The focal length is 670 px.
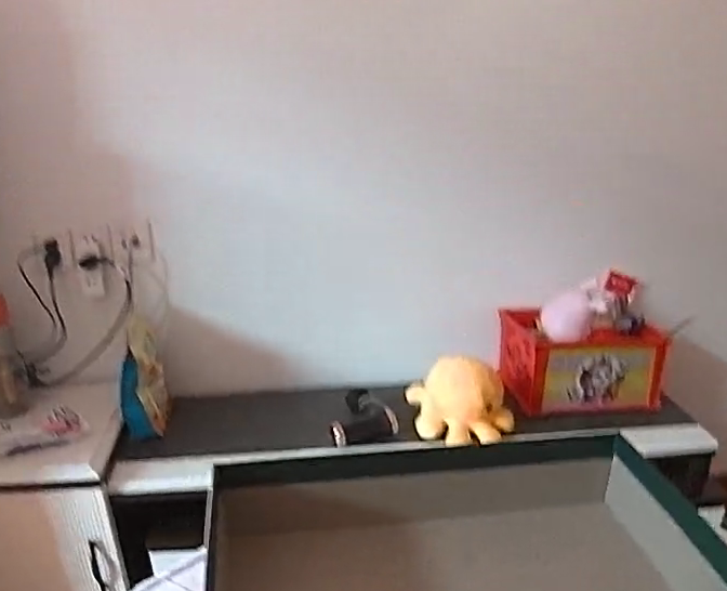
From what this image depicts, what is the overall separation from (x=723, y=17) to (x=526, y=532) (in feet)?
4.991

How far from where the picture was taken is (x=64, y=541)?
102.7 centimetres

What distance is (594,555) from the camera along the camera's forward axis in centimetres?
38.5

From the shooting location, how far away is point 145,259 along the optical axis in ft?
4.322

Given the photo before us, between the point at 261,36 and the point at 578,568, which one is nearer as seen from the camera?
the point at 578,568

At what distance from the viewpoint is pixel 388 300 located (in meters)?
1.417

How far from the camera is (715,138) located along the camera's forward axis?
1.442 m

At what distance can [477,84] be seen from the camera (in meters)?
1.342

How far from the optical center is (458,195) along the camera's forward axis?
1388 millimetres

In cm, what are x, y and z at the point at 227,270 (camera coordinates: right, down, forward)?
(-27.5, -5.6, 135.1)

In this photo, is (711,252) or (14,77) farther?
(711,252)

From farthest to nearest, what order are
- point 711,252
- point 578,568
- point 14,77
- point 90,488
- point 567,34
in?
point 711,252 → point 567,34 → point 14,77 → point 90,488 → point 578,568

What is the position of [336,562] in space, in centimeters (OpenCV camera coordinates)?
(-1.4, 15.9, 37.7)

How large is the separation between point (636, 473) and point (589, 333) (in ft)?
3.128

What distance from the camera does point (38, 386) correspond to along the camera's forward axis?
50.95 inches

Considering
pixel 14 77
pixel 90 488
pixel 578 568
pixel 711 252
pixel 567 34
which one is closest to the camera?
pixel 578 568

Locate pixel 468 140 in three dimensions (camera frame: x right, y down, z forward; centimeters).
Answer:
(22.1, -33.0, 136.5)

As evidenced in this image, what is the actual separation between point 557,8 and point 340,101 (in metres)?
0.530

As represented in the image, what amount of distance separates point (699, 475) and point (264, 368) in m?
0.943

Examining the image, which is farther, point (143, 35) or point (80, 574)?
point (143, 35)

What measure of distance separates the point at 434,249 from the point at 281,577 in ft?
3.594

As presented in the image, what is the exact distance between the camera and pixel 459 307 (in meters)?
1.445

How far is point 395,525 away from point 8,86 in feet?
3.996
